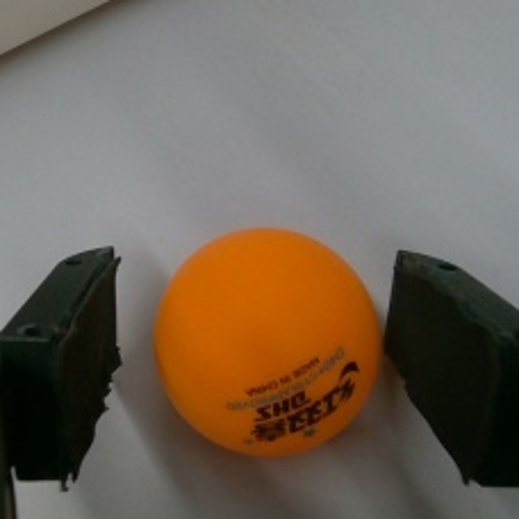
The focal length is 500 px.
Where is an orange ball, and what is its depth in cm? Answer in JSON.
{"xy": [267, 342], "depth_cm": 7.3}
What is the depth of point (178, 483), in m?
0.098
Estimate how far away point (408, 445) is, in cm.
9.9
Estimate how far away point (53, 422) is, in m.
0.065
